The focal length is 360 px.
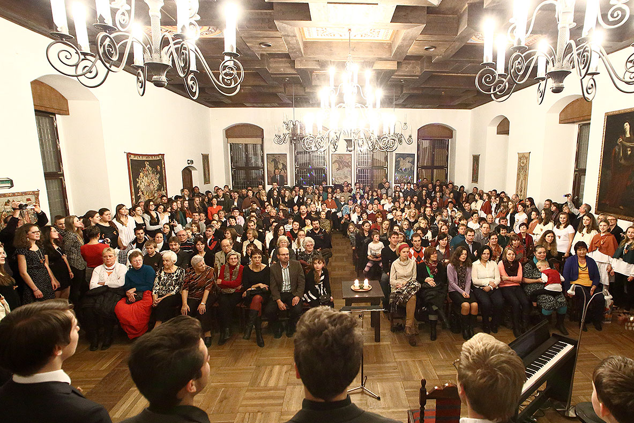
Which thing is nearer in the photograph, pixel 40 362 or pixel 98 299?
pixel 40 362

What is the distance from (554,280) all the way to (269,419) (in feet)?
13.9

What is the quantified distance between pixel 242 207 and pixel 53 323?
1049 centimetres

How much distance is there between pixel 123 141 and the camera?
8.89 m

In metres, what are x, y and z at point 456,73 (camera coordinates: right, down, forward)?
(3.35, -3.26, 8.27)

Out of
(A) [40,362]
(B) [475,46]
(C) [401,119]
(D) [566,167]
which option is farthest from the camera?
(C) [401,119]

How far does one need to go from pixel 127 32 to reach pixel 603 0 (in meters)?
5.53

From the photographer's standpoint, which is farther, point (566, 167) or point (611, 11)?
point (566, 167)

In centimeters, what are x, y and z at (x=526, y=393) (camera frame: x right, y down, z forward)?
(160, 139, 250)

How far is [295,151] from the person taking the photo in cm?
1531

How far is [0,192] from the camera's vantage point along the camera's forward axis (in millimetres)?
5598

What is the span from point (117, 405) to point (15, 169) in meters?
4.11

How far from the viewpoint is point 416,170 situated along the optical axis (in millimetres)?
15040

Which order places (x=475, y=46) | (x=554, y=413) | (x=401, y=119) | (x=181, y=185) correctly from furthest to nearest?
1. (x=401, y=119)
2. (x=181, y=185)
3. (x=475, y=46)
4. (x=554, y=413)

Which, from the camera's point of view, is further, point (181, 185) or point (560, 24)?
point (181, 185)

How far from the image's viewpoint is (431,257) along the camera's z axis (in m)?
5.11

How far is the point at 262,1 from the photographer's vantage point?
503 cm

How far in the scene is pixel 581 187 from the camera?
27.5ft

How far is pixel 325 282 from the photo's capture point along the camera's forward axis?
5552mm

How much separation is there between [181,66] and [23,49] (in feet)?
15.9

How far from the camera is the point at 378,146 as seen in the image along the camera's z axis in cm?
960

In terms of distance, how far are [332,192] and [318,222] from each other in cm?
595

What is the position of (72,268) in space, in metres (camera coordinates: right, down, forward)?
(-3.39, 0.82, 5.53)
